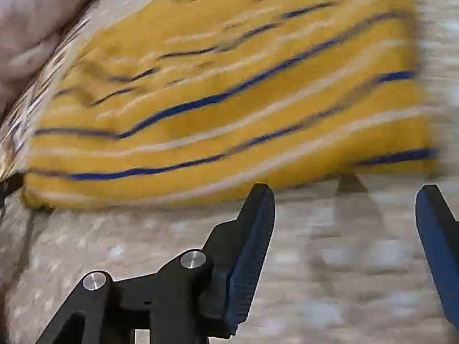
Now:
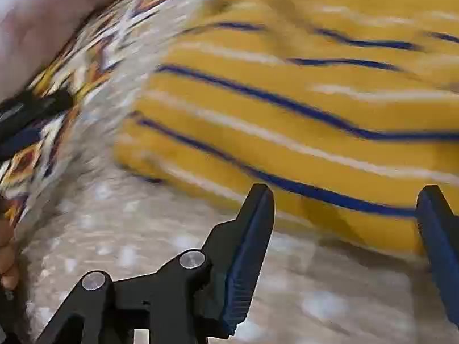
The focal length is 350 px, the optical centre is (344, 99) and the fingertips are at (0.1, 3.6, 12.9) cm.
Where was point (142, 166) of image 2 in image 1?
[30, 199]
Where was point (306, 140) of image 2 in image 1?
[93, 149]
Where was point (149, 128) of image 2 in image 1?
[32, 174]
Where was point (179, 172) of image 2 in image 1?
[49, 195]
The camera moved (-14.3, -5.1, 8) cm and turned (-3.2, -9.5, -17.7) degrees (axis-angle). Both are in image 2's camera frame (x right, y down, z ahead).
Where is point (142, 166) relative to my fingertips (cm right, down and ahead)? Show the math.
In image 1: (30, 199)
Lens distortion: too large to triangulate
Depth by eye: about 20.8 cm
Right of the camera: about -13.8 cm
Down from the camera: about 4.6 cm
Offset = (right, down, depth) - fingertips = (-13.8, 4.6, 20.8) - (0.1, 3.6, 12.9) = (-13.9, 1.0, 7.9) cm
Between the fingers? no
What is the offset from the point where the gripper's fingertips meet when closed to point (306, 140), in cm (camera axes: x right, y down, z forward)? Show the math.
In image 1: (93, 149)
Lens distortion: too large to triangulate
Depth by eye: about 16.6 cm
Right of the camera = (x - centre x) * depth / focal length = (306 - 344) * 16.6 / 350 = -1.8 cm
Down from the camera = (y - centre y) * depth / focal length = (140 - 99) * 16.6 / 350 = 1.9 cm
Offset = (right, down, depth) - fingertips = (-1.8, 1.9, 16.6) - (0.1, 3.6, 12.9) = (-1.9, -1.7, 3.7) cm
Between the fingers? no
